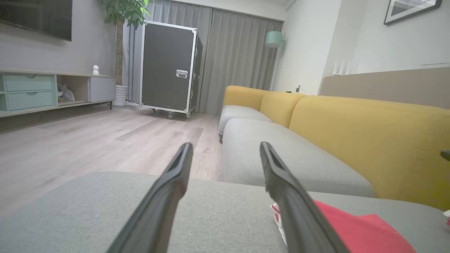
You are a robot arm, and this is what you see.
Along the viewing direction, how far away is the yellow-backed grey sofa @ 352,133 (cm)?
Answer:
88
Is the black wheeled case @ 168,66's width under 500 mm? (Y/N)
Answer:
N.
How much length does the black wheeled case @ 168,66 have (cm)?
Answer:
117
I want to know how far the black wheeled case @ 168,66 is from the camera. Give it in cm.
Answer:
239
